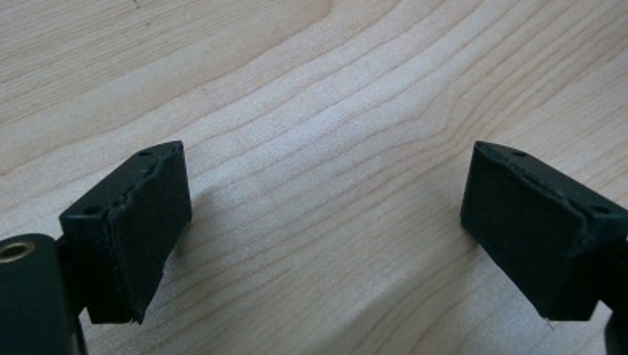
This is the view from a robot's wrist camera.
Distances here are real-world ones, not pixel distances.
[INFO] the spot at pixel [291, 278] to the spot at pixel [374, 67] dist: 79 mm.
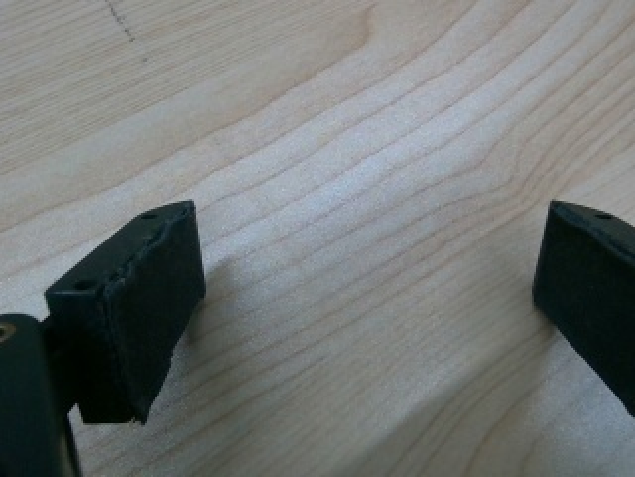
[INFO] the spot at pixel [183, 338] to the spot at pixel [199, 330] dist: 4 mm.
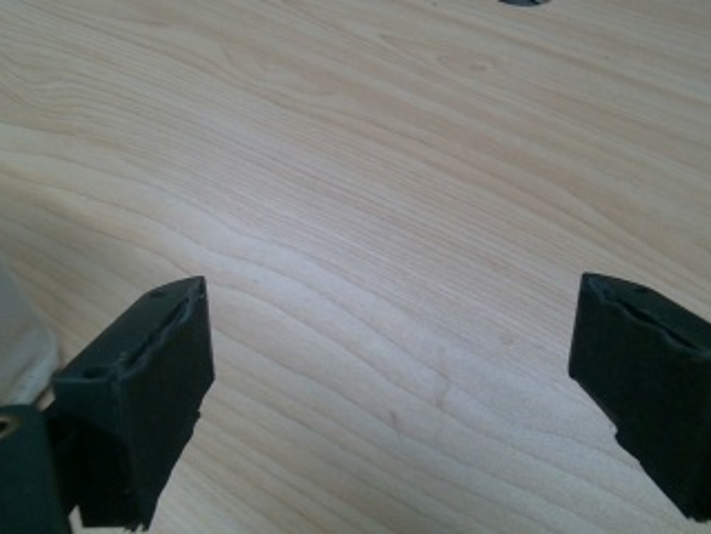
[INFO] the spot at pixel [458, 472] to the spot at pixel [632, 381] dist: 93 mm.
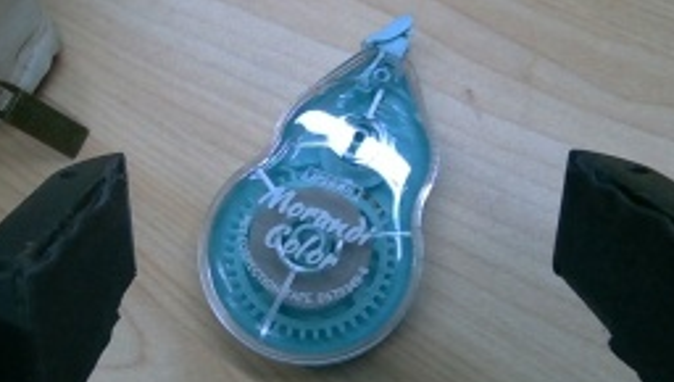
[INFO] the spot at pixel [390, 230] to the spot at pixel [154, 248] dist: 60 mm.
